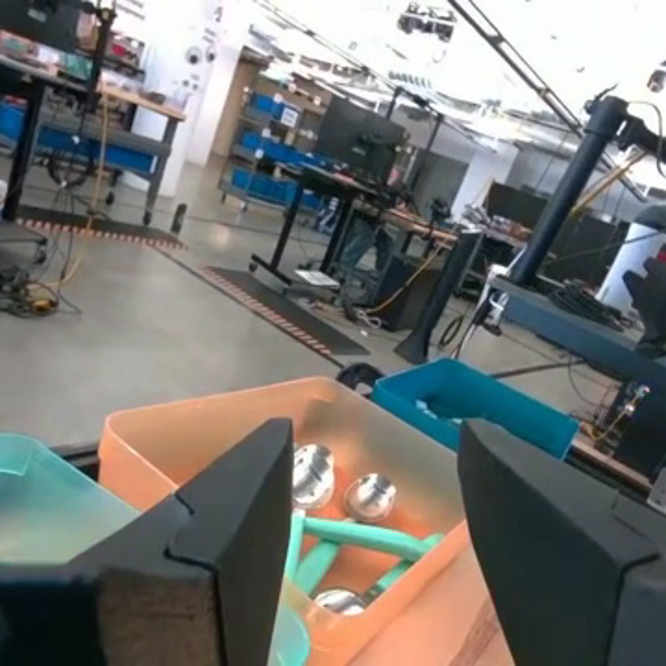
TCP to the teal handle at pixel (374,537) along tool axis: 239 mm.
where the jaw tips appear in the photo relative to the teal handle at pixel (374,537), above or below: Above.
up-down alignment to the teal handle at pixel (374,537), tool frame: 209 mm down.
